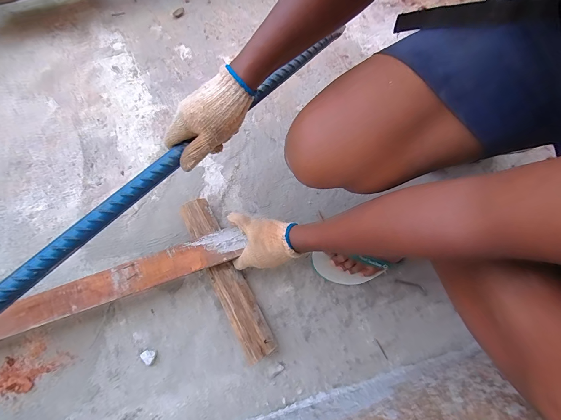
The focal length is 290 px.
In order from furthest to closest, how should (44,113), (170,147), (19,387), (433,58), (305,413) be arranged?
(44,113) → (19,387) → (305,413) → (170,147) → (433,58)

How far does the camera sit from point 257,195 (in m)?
0.66

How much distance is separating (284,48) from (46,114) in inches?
26.22

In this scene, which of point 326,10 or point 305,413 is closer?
point 326,10

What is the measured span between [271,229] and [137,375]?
1.300 ft

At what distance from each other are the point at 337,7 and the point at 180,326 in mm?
603

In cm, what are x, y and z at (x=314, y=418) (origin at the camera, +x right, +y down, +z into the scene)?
(5.0, 31.6, 45.0)

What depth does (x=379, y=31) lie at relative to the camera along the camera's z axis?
0.77 meters

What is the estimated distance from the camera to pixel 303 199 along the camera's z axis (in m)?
0.67

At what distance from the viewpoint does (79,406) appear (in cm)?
54.4

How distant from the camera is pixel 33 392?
1.775 feet

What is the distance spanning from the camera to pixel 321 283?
2.030ft

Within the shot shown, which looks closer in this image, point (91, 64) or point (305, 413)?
point (305, 413)

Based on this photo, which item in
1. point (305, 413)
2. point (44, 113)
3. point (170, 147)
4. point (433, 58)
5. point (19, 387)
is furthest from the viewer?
point (44, 113)

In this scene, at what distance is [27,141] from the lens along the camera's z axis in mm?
658

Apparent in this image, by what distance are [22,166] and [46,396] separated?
1.618 feet

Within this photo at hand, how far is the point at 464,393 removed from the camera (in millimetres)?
410

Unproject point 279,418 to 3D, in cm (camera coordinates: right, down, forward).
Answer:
(-0.4, 33.7, 47.7)

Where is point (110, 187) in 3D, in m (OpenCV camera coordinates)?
(-0.388, -0.051, 0.638)

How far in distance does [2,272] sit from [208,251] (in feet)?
1.51

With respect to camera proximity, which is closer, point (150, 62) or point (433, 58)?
point (433, 58)

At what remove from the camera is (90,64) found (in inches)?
28.37

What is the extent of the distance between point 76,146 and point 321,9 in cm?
62.8
